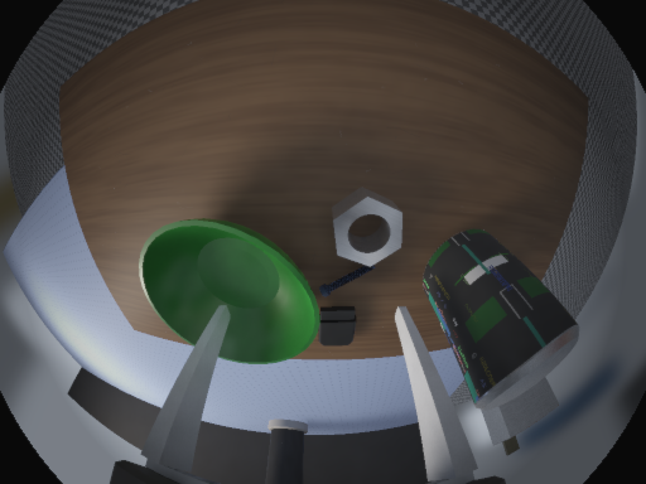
> For this image, determine the depth of the nut at pixel [372, 242].
around 0.136 metres
> So which is further, the plug at pixel [337, 325] or the can at pixel [496, 316]?
the plug
> The bowl at pixel [231, 280] is how far from the camera?
around 0.159 metres
> For this image, determine the depth of the bolt at pixel [343, 280].
around 0.155 metres
> Depth to pixel [386, 347], please.
around 0.209 metres
> I want to know how far pixel [317, 374] is from the camera.
around 0.239 metres
> Depth to pixel [321, 241], please.
around 0.147 metres
